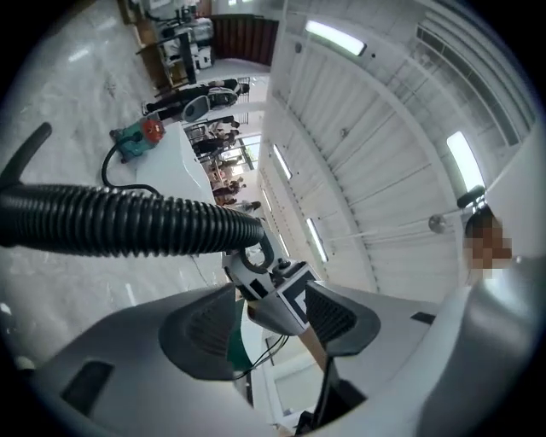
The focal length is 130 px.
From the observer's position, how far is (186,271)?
4.902 feet

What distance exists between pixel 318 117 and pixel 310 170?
1240mm

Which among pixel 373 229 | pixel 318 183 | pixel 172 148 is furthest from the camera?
pixel 318 183

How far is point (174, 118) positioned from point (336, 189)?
4150mm

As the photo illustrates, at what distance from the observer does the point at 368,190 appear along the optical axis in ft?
5.801

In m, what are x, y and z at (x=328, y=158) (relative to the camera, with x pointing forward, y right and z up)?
(2.333, 1.124, 1.255)

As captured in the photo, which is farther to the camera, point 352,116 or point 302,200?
point 302,200

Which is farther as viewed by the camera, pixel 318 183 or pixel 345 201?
pixel 318 183

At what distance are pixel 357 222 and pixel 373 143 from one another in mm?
1402

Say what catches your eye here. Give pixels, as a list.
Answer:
- hose (129, 224)

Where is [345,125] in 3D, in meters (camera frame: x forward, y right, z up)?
(1.632, 1.188, 1.541)

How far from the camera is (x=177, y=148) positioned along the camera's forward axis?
1.069 m

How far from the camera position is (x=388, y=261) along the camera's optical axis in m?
1.723

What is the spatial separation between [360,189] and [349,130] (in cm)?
98.7

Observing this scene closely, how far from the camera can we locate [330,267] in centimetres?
359.6

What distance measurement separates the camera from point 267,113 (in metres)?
3.322

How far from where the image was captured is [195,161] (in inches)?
72.61

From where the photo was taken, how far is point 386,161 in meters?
1.325
